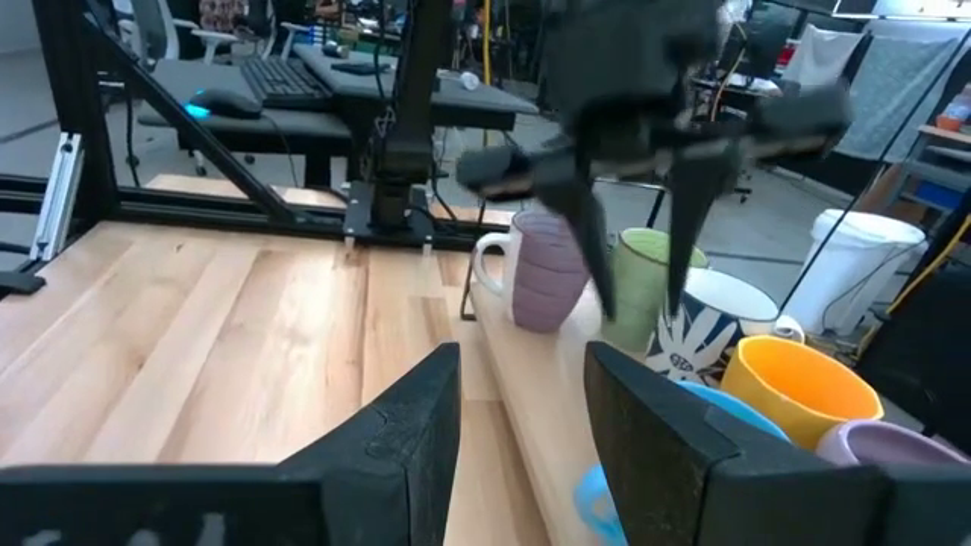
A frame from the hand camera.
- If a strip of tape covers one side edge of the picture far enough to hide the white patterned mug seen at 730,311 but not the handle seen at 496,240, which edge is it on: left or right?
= right
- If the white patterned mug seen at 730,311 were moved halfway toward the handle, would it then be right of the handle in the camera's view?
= yes
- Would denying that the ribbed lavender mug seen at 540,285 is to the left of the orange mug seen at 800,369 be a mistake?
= yes
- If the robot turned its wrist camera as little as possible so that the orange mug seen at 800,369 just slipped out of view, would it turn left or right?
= left
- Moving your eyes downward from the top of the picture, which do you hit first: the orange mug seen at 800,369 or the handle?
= the handle
